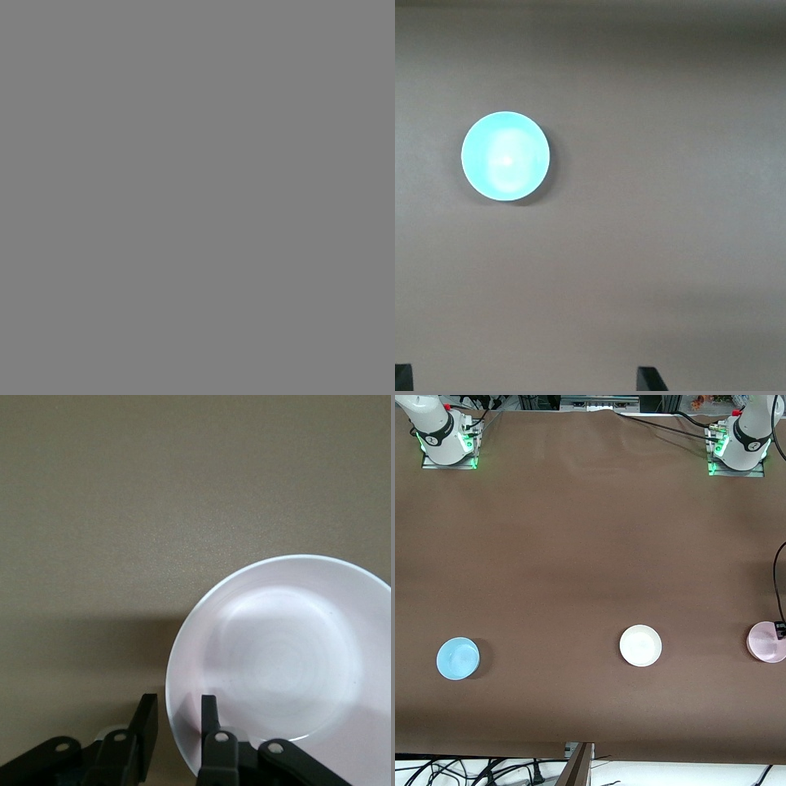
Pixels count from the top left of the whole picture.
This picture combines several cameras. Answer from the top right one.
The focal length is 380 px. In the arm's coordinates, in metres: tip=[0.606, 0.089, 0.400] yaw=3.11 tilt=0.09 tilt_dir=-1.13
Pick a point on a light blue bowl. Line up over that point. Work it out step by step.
Light blue bowl: at (506, 156)
Where the gripper would land: (555, 266)
Gap right in the image ≈ -0.068 m
Gap up in the image ≈ 0.163 m
Image right, in the arm's axes = (cos(yaw), sin(yaw)) = (cos(3.11), sin(3.11)) = (-1.000, 0.032)
Image up, in the arm's axes = (-sin(yaw), cos(yaw)) = (-0.032, -1.000)
Move = gap right · image right + gap up · image up = -0.068 · (-1.000, 0.032) + 0.163 · (-0.032, -1.000) = (0.063, -0.165) m
Target = tip + move = (0.606, 0.089) + (0.063, -0.165) = (0.669, -0.076) m
Length of the move = √(0.063² + (-0.165)²) = 0.177 m
Already lined up (within 0.02 m)? 0.177 ≥ 0.02, so no
